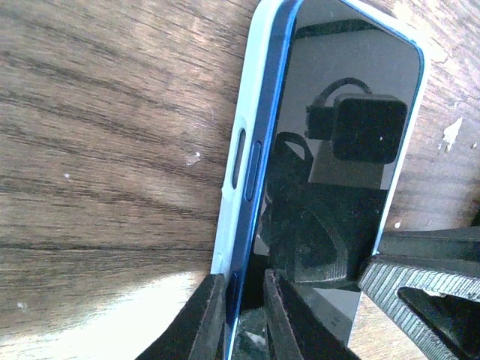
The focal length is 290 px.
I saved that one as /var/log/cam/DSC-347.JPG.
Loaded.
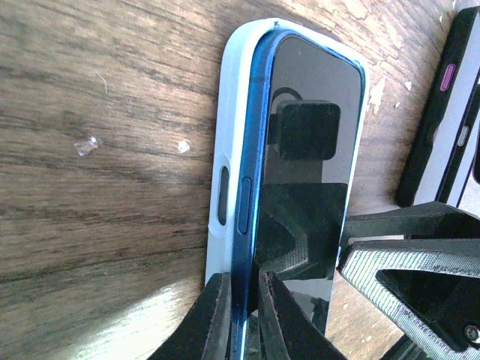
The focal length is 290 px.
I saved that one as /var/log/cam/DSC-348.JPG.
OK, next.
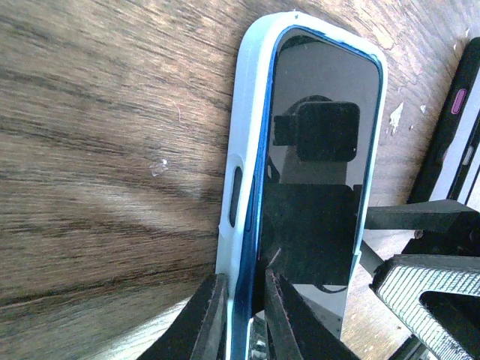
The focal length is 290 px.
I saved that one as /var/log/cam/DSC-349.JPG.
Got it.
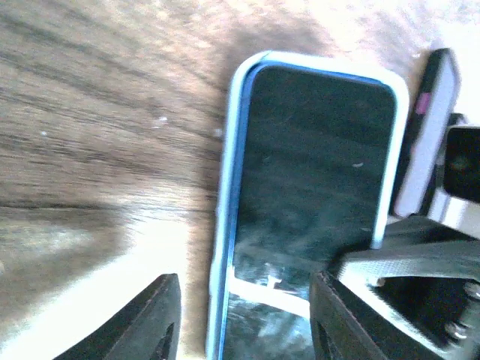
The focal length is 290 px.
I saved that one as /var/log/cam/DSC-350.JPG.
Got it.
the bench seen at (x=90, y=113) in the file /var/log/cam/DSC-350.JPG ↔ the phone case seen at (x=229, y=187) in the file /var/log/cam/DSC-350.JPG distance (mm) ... 57
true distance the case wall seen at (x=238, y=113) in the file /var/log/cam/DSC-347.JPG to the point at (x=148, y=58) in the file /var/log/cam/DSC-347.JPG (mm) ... 29
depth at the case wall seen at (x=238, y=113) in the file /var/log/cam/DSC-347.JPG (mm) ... 89
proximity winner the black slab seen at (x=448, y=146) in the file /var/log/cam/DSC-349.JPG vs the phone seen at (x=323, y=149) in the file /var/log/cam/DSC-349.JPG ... phone
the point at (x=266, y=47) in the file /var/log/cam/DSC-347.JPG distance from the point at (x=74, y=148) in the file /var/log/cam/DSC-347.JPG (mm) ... 58
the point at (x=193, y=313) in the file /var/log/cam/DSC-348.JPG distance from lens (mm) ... 66
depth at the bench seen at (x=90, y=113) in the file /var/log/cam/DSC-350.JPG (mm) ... 86
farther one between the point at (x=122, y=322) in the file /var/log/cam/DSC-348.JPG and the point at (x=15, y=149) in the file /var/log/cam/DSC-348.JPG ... point at (x=122, y=322) in the file /var/log/cam/DSC-348.JPG
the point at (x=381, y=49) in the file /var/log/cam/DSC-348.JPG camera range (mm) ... 150
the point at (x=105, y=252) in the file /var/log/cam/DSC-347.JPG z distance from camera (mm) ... 86
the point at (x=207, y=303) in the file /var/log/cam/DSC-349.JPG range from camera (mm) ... 70
